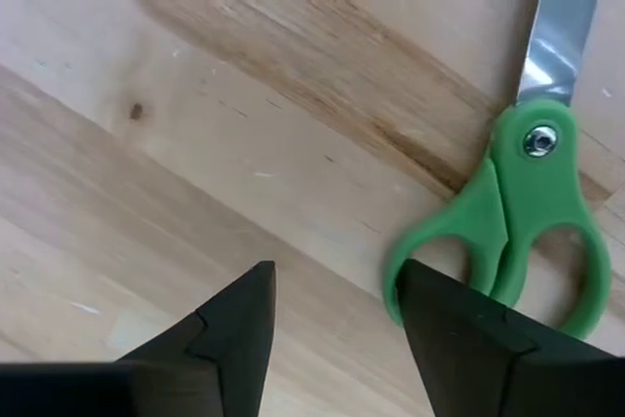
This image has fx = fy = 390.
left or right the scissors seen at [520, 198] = right
